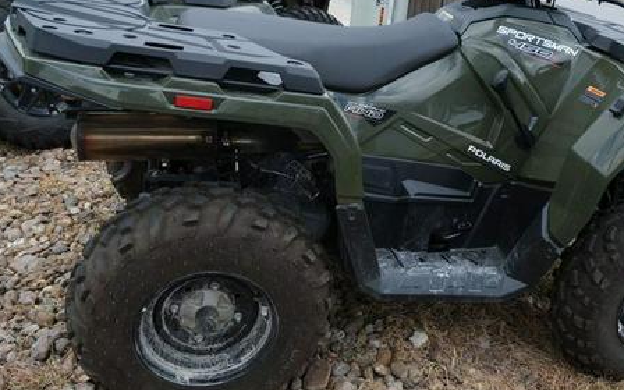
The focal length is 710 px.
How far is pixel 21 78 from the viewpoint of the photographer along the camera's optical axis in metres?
2.07

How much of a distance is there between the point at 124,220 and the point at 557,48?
1.66 meters

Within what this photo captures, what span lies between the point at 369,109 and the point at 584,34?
35.2 inches

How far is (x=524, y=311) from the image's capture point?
3.24 m

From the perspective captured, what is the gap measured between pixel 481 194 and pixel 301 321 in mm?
903

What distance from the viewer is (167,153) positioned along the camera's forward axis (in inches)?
96.1

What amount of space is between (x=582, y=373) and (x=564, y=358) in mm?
93

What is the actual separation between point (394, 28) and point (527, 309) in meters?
1.45

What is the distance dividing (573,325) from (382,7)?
4.57 meters

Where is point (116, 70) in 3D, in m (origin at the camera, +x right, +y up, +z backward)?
(-0.56, 0.36, -2.07)

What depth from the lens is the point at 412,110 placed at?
103 inches

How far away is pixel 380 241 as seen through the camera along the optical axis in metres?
2.77

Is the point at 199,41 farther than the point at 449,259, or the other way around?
the point at 449,259

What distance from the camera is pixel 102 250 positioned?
223 cm

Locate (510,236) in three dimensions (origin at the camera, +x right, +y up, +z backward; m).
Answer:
(0.80, -0.17, -2.84)

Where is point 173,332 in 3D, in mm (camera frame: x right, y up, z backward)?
(-469, -466, -2466)

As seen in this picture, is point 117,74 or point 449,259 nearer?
point 117,74

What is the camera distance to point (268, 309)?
2.43 meters

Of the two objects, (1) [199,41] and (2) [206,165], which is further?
(2) [206,165]

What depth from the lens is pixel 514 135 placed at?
2701 mm

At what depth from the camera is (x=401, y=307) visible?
3.14m
